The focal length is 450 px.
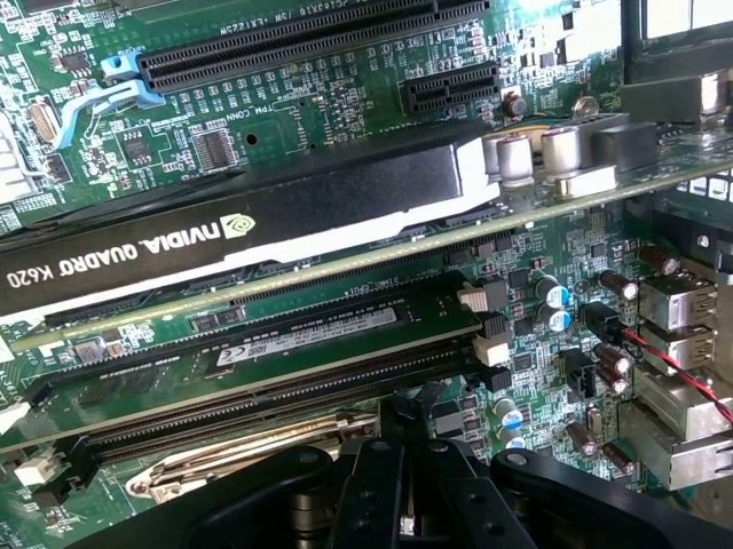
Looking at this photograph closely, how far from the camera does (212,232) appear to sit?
0.214 feet

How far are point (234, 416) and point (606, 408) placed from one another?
14.3cm

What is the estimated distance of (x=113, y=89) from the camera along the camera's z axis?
0.105 meters

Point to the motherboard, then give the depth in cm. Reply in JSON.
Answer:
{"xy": [344, 104], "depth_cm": 12.6}

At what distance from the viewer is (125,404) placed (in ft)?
0.401

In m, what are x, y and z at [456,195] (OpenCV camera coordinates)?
(0.013, -0.013, 0.067)

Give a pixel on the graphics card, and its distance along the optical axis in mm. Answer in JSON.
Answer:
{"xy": [288, 216], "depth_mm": 66}

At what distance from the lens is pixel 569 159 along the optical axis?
0.077 meters

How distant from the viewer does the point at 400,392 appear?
6.20 inches

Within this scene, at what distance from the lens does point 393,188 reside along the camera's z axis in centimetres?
6.6

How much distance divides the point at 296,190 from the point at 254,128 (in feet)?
0.235

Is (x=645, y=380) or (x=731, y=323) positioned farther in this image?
(x=645, y=380)

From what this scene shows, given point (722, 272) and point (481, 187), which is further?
point (722, 272)

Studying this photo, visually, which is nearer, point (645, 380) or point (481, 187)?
point (481, 187)

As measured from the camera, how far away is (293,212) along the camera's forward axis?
6.5cm

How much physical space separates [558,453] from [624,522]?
114mm

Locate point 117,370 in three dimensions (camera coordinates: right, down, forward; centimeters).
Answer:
(-7.8, 2.9, 14.1)

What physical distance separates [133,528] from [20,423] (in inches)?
3.07

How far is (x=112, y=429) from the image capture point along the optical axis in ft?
0.494
